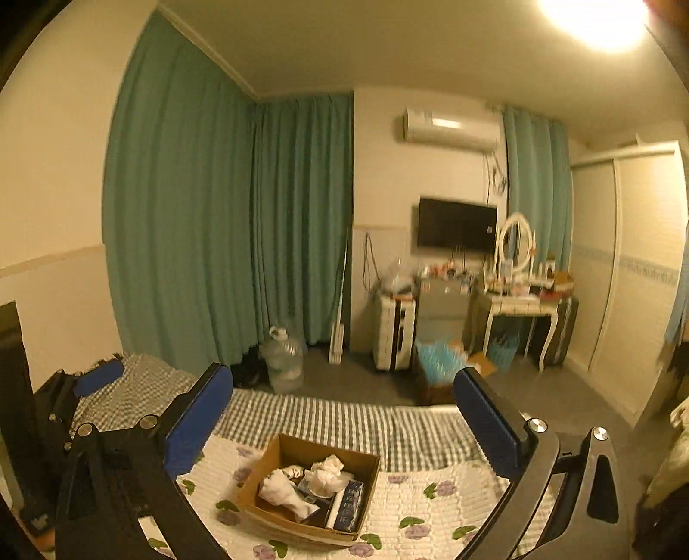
Question: Which one is more in the foreground, pixel 395,424 or pixel 147,307?
Answer: pixel 395,424

Question: What's the z-distance of pixel 471,160 from the camera, in millimeters? Roughly is fine. Number only.
Answer: 1991

Question: I'd like the distance from the camera to pixel 406,465. (in millimeters) Roughly is fine. Number only.
Answer: 518

Question: How far off is pixel 293,323 from whoever took this picture, in millimeters? Roughly is fine. Number only.
Answer: 2488

Question: At what distance from the camera does pixel 349,474 appear, in millimeters? Roughly is fine. Number only.
Answer: 462

